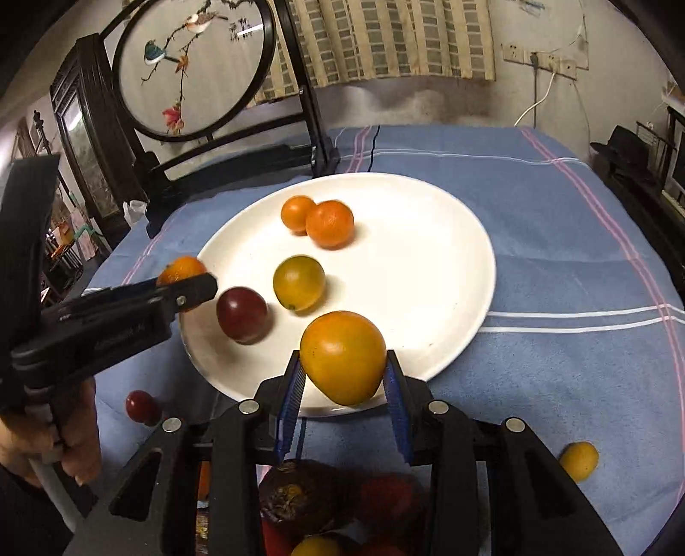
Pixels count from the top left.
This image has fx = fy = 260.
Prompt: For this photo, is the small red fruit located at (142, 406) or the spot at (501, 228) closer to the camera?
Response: the small red fruit located at (142, 406)

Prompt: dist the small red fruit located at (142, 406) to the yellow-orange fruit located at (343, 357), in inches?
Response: 7.1 in

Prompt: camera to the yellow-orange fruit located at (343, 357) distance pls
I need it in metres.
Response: 0.106 m

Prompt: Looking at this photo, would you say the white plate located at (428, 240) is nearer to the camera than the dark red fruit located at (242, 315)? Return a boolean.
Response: false

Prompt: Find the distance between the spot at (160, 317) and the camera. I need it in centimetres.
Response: 9.4 cm

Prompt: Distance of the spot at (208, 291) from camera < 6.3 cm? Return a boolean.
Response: false

